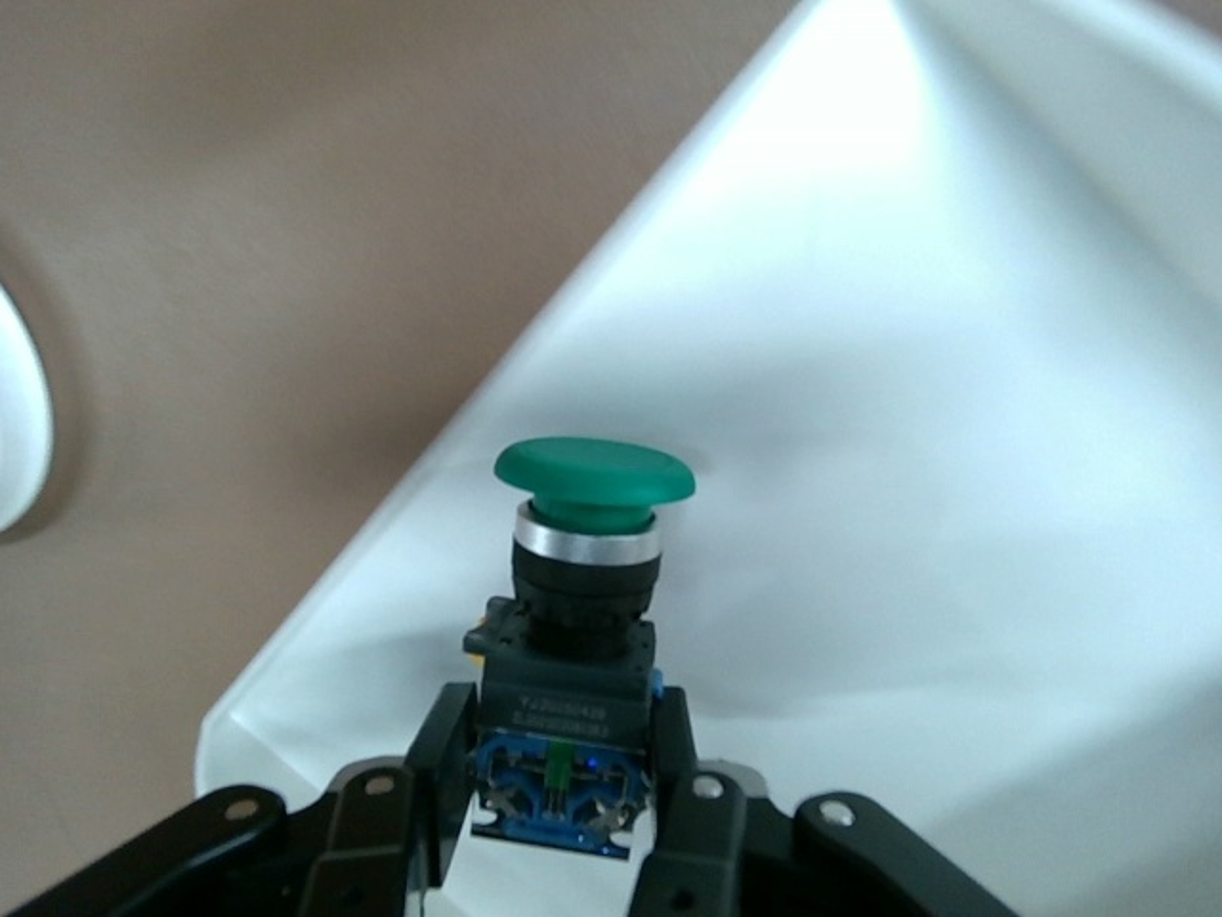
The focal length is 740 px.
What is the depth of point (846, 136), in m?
0.181
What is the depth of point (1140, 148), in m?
0.168
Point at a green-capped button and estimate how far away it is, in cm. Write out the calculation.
Pixel: (590, 476)
Endpoints: (497, 478), (693, 494)
Size in the image = sqrt((693 - 497)^2 + (494 - 478)^2) = 197 px
Physical size ≈ 4.2 cm
Depth = focal length * physical size / size in the image = 740 * 4.2 / 197 = 15.8 cm
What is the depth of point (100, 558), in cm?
29.0
